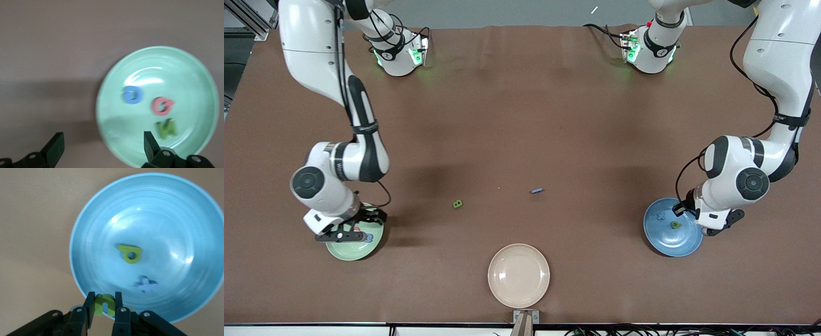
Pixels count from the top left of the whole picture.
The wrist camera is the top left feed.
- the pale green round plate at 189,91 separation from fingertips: 165 millimeters
